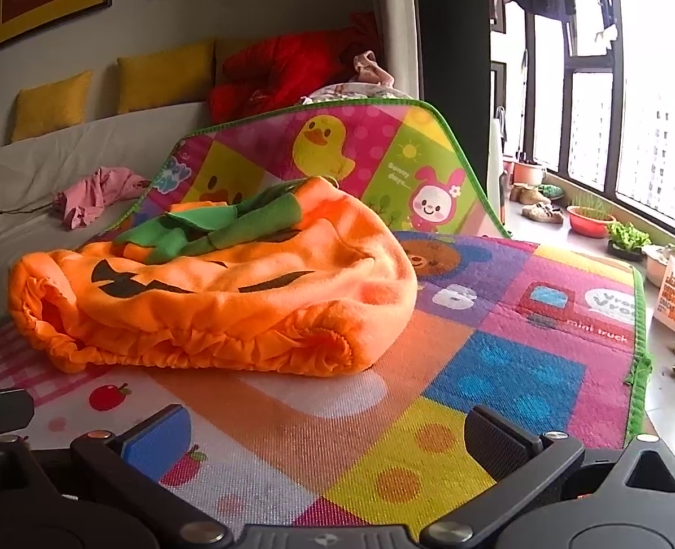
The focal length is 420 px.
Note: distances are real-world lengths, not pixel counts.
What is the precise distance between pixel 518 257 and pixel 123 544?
501mm

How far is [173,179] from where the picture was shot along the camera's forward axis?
36.49 inches

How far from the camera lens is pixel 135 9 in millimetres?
1321

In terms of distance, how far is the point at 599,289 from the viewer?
0.404 meters

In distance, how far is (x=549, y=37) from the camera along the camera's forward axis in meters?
2.799

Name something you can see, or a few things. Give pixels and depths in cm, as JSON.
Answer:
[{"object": "play mat", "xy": [518, 379], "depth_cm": 27.0}, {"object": "red basin", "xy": [589, 220], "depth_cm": 222.9}, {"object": "pink garment", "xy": [95, 198], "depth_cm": 102.7}]

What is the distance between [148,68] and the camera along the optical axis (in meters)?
1.348

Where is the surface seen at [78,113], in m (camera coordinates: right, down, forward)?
(-1.037, -0.677, 1.393)

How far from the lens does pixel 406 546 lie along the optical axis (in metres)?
0.048

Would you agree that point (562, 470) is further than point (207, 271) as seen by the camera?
No

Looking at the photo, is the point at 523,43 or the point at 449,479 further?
the point at 523,43

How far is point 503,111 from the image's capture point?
3408 millimetres

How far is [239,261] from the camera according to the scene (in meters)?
0.393

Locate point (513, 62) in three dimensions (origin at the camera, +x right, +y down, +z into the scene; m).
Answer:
(1.587, -1.941, 3.245)

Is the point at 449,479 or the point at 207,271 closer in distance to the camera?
the point at 449,479

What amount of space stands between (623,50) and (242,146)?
2.678 m

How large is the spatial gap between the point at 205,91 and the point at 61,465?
5.112 feet

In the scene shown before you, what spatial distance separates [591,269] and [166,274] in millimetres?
464
